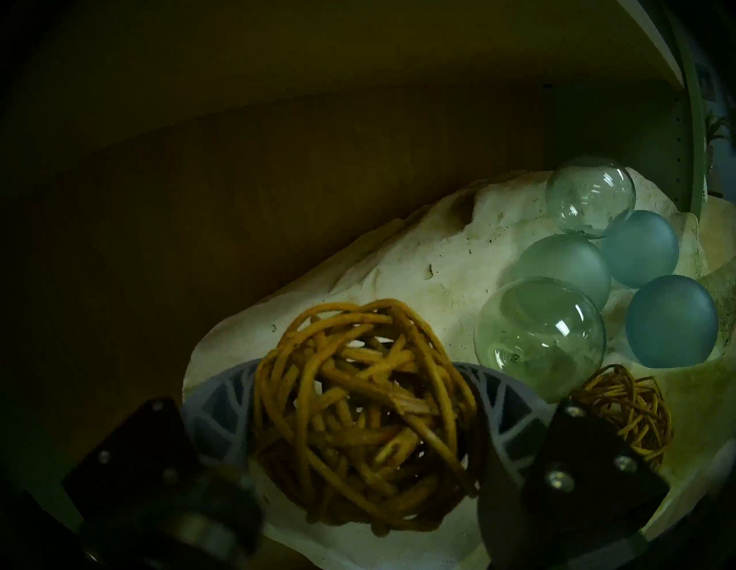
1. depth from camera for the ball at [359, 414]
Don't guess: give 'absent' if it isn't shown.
It's about 8.6cm away.
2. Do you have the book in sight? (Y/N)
N
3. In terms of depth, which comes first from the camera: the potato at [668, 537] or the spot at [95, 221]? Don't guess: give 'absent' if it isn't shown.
absent
